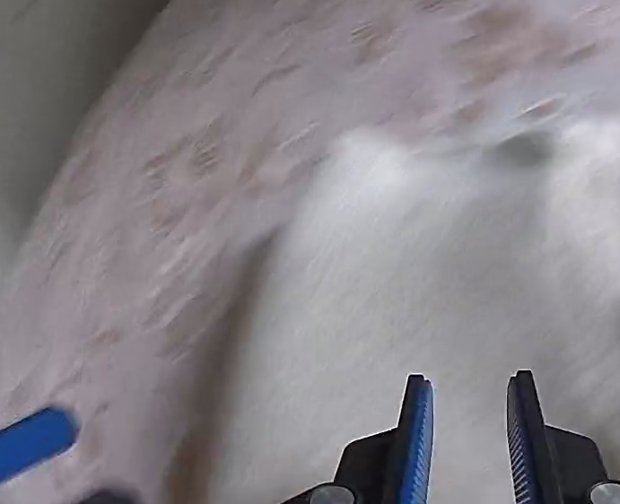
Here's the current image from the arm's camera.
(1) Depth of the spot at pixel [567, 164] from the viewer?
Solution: roughly 193 mm
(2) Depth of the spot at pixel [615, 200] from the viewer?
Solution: roughly 173 mm
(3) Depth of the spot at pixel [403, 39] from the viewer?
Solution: roughly 447 mm
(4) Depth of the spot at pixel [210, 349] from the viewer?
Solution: roughly 379 mm
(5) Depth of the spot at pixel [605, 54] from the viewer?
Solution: roughly 303 mm
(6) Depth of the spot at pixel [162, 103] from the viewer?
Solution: roughly 709 mm
